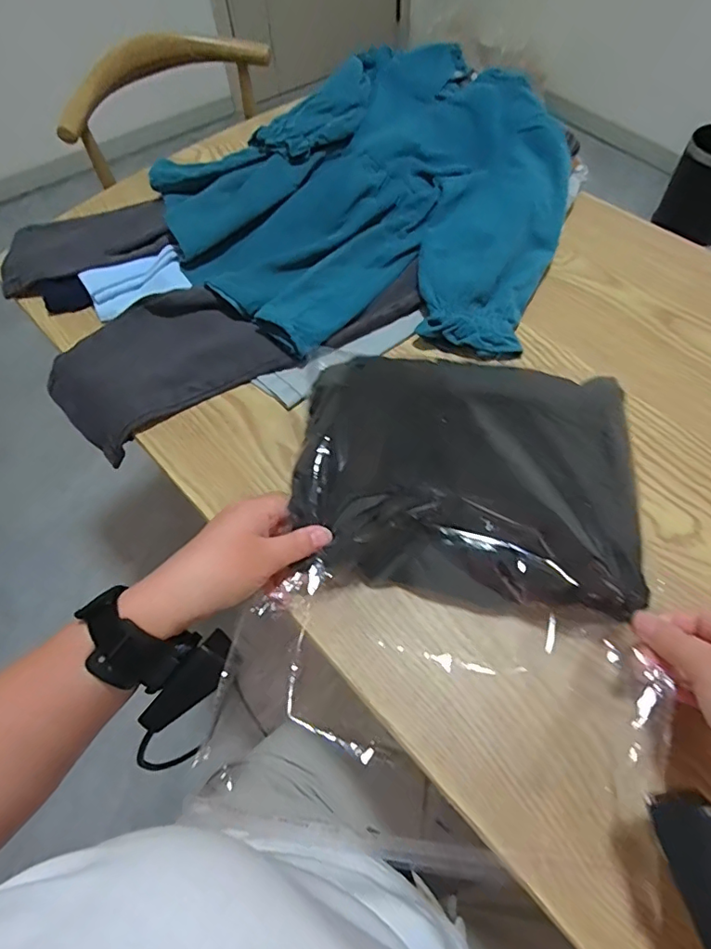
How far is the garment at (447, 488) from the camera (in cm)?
38.5
